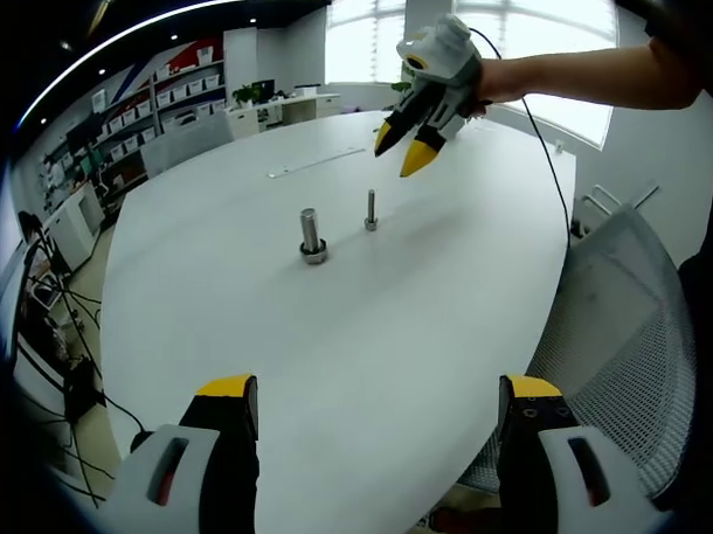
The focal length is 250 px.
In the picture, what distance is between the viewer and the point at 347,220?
0.369m

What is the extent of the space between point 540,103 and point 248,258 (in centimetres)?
243.2

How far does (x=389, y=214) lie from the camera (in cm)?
38.3

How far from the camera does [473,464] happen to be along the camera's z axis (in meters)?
0.132

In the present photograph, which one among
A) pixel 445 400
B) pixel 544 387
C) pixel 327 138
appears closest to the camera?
pixel 544 387

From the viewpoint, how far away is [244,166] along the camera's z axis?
0.581 m

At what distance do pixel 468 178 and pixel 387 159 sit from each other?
8.24 inches

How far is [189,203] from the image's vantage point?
0.443 m

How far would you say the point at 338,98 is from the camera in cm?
233.2

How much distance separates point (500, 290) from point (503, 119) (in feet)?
7.378

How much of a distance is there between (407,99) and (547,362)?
34.9 cm

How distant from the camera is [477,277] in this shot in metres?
0.283

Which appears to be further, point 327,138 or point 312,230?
point 327,138

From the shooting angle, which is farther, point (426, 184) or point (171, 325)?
point (426, 184)

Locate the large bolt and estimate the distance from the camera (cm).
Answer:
(312, 236), 28.0 cm

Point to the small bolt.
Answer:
[371,209]

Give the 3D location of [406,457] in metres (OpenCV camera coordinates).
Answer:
(0.035, 0.143, 0.143)

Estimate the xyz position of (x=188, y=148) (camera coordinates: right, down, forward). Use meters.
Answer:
(-0.702, -0.489, 0.765)

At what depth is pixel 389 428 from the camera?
0.161 metres
